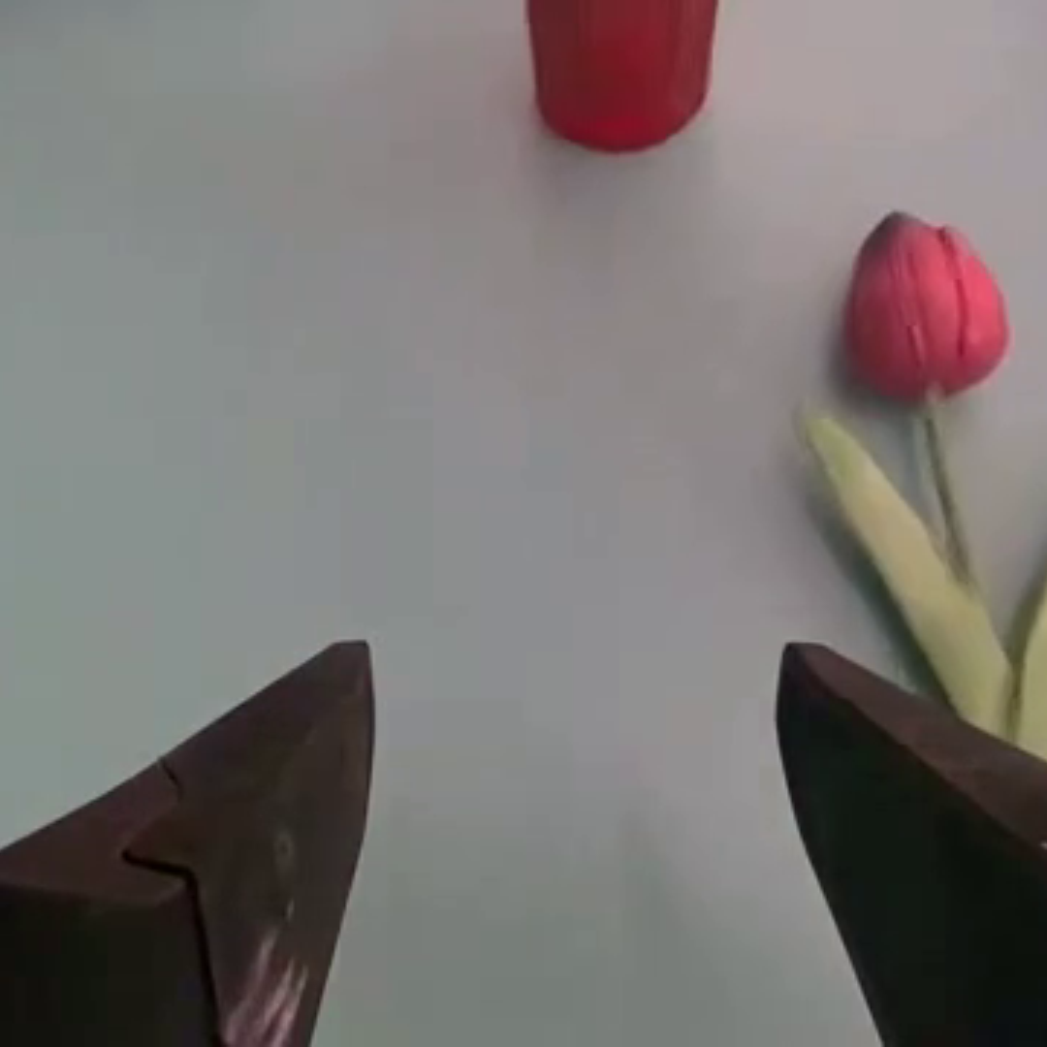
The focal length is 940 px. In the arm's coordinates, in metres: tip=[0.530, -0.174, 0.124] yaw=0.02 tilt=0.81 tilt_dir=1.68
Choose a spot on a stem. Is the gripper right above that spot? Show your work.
Stem: at (929, 411)
Going straight down, the gripper lands at: (593, 828)
Offset right in the image ≈ 0.089 m
Offset up in the image ≈ 0.098 m
Image right, in the arm's axes = (cos(yaw), sin(yaw)) = (cos(0.02), sin(0.02)) = (1.000, 0.020)
Image up, in the arm's axes = (-sin(yaw), cos(yaw)) = (-0.020, 1.000)
Move = offset right × image right + offset up × image up = 0.089 × (1.000, 0.020) + 0.098 × (-0.020, 1.000) = (0.087, 0.100) m
Target = tip + move = (0.530, -0.174) + (0.087, 0.100) = (0.617, -0.074) m
Length of the move = √(0.087² + 0.100²) = 0.133 m
Lined up (within 0.02 m)? 0.133 ≥ 0.02, so no
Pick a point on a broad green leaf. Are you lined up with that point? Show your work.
Broad green leaf: at (940, 609)
Going straight down, the gripper lands at: (593, 828)
Offset right in the image ≈ 0.082 m
Offset up in the image ≈ 0.045 m
Image right, in the arm's axes = (cos(yaw), sin(yaw)) = (cos(0.02), sin(0.02)) = (1.000, 0.020)
Image up, in the arm's axes = (-sin(yaw), cos(yaw)) = (-0.020, 1.000)
Move = offset right × image right + offset up × image up = 0.082 × (1.000, 0.020) + 0.045 × (-0.020, 1.000) = (0.081, 0.047) m
Target = tip + move = (0.530, -0.174) + (0.081, 0.047) = (0.611, -0.127) m
Length of the move = √(0.081² + 0.047²) = 0.094 m
Lined up (within 0.02 m)? 0.094 ≥ 0.02, so no
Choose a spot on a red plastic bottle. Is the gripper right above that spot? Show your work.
Red plastic bottle: at (618, 47)
Going straight down, the gripper lands at: (593, 828)
Offset right in the image ≈ 0.016 m
Offset up in the image ≈ 0.194 m
Image right, in the arm's axes = (cos(yaw), sin(yaw)) = (cos(0.02), sin(0.02)) = (1.000, 0.020)
Image up, in the arm's axes = (-sin(yaw), cos(yaw)) = (-0.020, 1.000)
Move = offset right × image right + offset up × image up = 0.016 × (1.000, 0.020) + 0.194 × (-0.020, 1.000) = (0.012, 0.194) m
Target = tip + move = (0.530, -0.174) + (0.012, 0.194) = (0.542, 0.020) m
Length of the move = √(0.012² + 0.194²) = 0.194 m
Lined up (within 0.02 m)? 0.194 ≥ 0.02, so no
